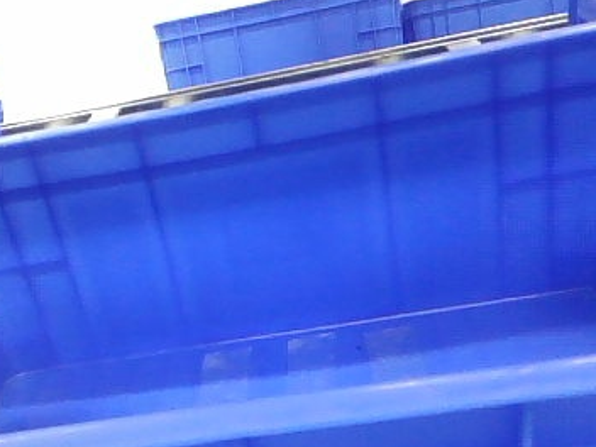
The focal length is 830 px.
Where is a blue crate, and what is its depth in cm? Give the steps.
Pixel: (349, 19)
Opposite edges: (163, 58), (400, 8)
Size in pixels = sqrt((400 - 163)^2 + (58 - 8)^2) = 242 px
Physical size: about 41.9 cm
Distance = focal length * physical size / size in pixels = 830 * 41.9 / 242 = 143.7 cm
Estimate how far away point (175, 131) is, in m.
0.48
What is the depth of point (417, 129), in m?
0.48
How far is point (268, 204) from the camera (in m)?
0.50
